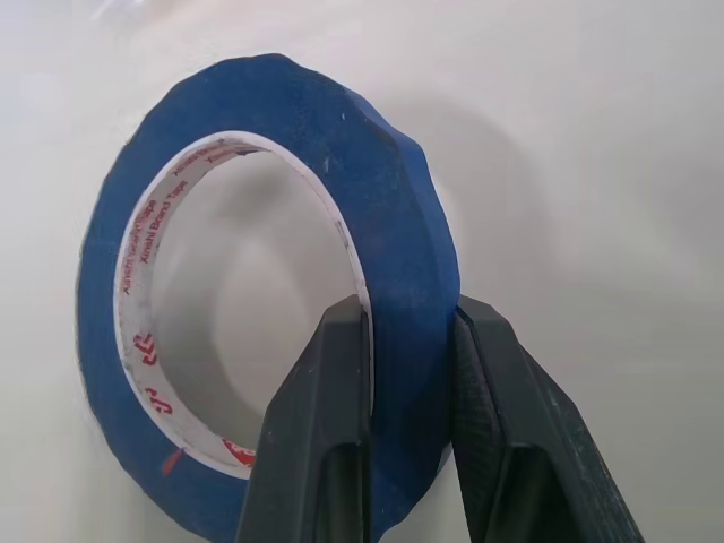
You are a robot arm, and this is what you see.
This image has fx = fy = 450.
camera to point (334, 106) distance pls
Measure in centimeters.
9.4

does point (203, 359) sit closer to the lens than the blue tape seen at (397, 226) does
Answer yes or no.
No

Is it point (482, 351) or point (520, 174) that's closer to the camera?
point (482, 351)

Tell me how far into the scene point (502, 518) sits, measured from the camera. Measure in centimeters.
6.3

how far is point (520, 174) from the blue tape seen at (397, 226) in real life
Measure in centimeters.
7.0

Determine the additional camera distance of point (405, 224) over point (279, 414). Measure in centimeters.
2.1

